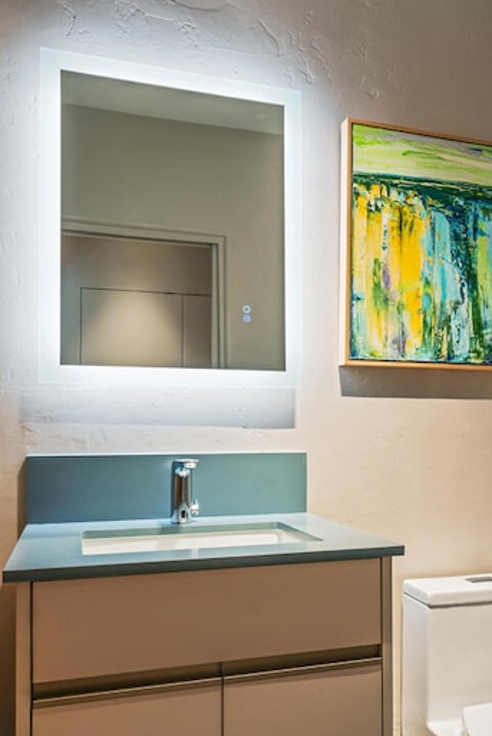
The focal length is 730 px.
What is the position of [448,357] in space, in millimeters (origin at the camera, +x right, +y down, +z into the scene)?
(542, -24, 1925)

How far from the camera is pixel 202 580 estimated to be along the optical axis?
1166 millimetres

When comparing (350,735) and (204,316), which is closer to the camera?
(350,735)

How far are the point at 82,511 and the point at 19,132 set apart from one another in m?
0.84

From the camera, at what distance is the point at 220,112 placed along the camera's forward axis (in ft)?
6.18

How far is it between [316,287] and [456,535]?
0.77m

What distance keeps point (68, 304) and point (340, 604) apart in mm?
923

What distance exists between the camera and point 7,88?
5.77 ft

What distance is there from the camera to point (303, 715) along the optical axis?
1191 mm

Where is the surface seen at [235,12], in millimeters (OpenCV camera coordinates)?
(-14, -854, 1942)

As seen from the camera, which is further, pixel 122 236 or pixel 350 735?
pixel 122 236

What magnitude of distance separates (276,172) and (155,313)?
47cm

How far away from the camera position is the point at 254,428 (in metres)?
1.81

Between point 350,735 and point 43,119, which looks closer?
point 350,735

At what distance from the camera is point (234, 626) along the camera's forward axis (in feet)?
3.84

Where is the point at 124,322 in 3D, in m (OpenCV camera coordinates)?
(-0.28, -0.10, 1.75)

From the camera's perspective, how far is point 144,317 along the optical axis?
1761 mm

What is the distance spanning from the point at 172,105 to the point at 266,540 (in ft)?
3.44

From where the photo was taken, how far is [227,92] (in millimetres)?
1890

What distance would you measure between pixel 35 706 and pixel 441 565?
118 centimetres

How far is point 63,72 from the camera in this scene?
1792 millimetres
